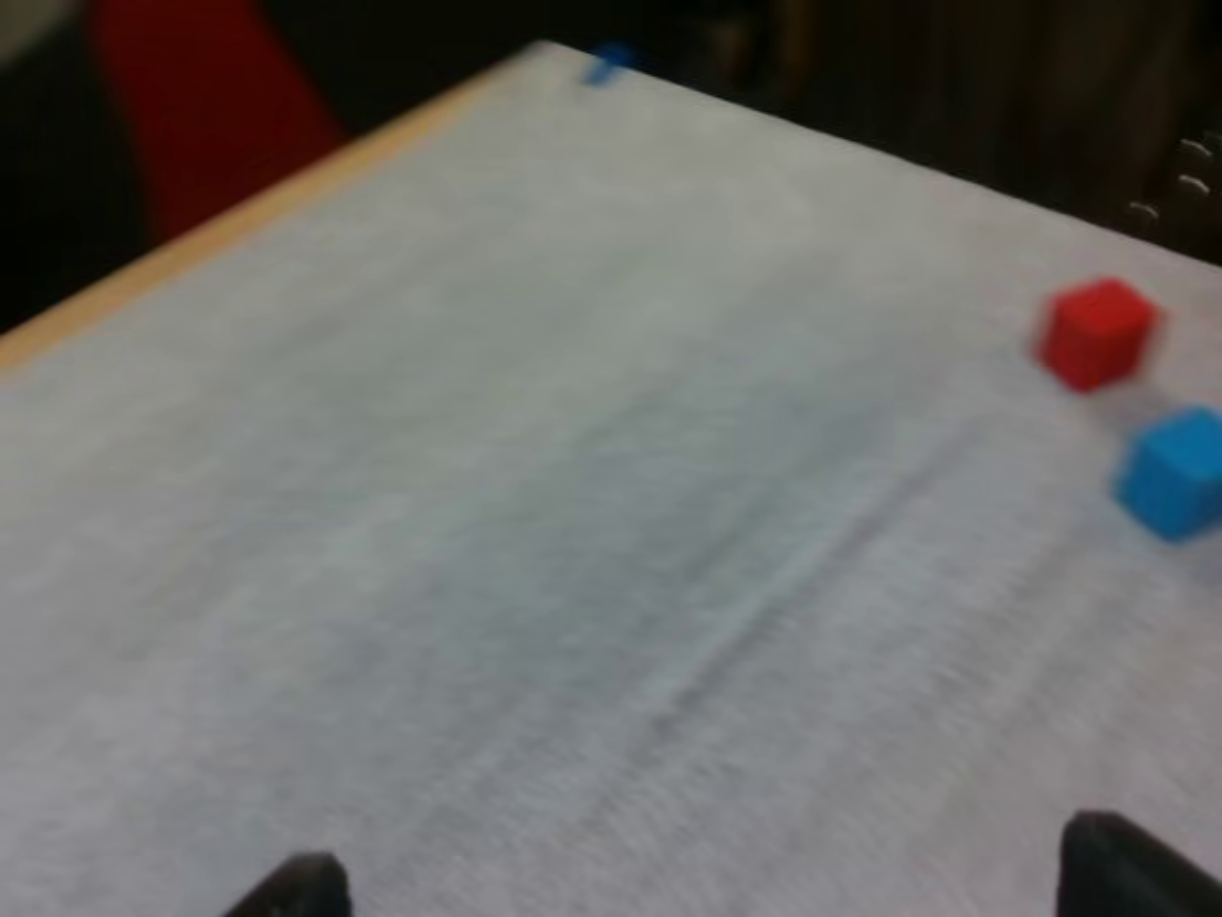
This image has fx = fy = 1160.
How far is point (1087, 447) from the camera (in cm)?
55.0
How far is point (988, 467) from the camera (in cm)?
54.6
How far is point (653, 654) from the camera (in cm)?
48.5
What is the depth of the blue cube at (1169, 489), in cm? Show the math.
True size ≈ 5.3 cm
Edges: (1169, 417), (1169, 539)
Apparent size = 539 − 417 = 122 px
Distance from the camera = focal length × true size / apparent size = 1160 × 5.3 / 122 = 50.4 cm
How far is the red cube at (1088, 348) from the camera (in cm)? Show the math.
True size ≈ 5.7 cm
Edges: (1071, 388), (1118, 281)
Apparent size = √((1118 − 1071)² + (388 − 281)²) = 117 px
Distance from the camera = focal length × true size / apparent size = 1160 × 5.7 / 117 = 56.5 cm
